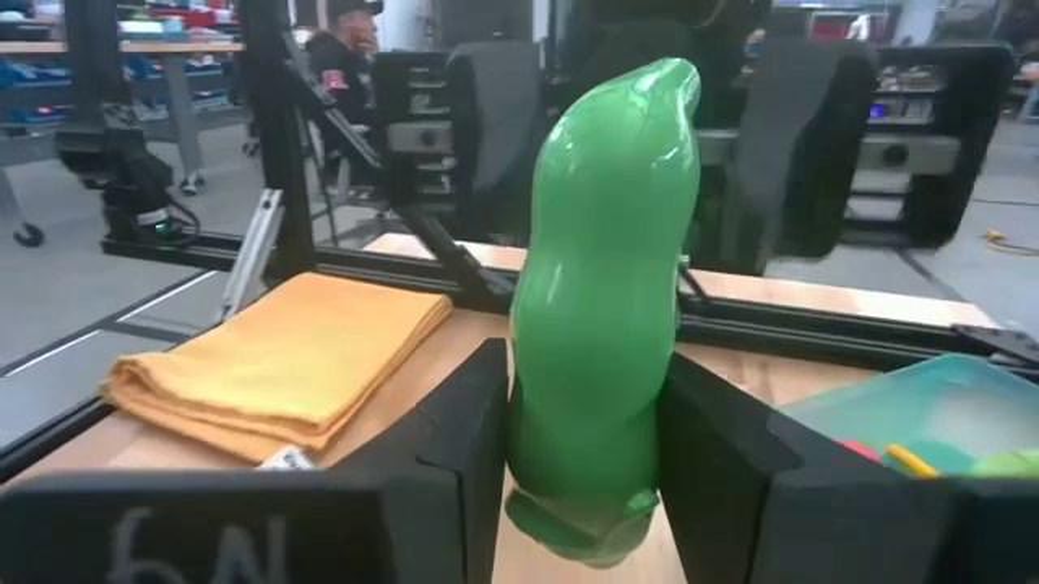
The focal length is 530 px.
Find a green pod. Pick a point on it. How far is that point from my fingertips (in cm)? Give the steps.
Where the fingertips would meet: pixel (569, 376), depth ≈ 10.9 cm
Green pod: pixel (619, 163), depth ≈ 7.5 cm
Ahead = object depth - fingertip depth = 7.5 - 10.9 = -3.4 cm
Right of the fingertips ≈ 0.4 cm
Down from the fingertips ≈ -3.6 cm
Straight-line distance = sqrt(ahead^2 + right^2 + down^2) = sqrt((-3.4)^2 + 0.4^2 + (-3.6)^2) = 5.0 cm
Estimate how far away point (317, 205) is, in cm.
57.3
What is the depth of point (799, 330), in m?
0.50
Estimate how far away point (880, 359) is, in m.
0.47
